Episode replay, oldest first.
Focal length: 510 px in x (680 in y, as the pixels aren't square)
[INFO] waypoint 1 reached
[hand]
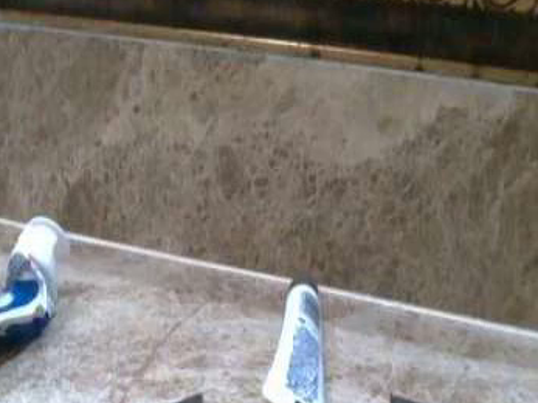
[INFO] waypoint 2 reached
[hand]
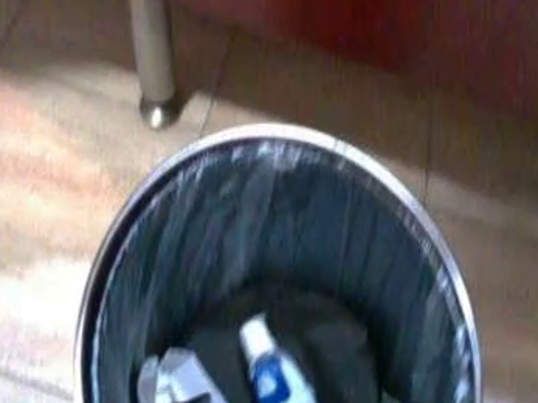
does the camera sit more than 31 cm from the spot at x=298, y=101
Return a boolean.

true

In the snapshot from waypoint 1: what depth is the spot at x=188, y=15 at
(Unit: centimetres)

~37.1 cm

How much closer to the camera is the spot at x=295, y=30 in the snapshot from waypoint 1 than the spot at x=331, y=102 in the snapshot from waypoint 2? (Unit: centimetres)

39.3 cm

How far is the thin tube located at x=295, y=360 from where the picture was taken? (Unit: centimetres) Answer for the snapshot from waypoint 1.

~25.6 cm

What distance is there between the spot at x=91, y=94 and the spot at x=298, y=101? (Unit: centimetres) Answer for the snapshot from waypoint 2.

~29.2 cm

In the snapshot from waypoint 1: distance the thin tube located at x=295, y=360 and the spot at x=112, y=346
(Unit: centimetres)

~10.4 cm

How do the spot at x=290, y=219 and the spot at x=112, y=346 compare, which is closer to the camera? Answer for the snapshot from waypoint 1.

the spot at x=112, y=346

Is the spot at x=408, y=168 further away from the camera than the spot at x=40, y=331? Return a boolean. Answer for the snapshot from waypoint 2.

true

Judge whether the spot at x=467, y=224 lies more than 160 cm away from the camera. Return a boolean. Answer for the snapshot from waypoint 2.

false

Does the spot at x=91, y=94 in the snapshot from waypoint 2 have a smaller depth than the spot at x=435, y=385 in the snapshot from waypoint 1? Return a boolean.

false

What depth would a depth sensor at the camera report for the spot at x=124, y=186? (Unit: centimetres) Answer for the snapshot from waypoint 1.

~40.1 cm

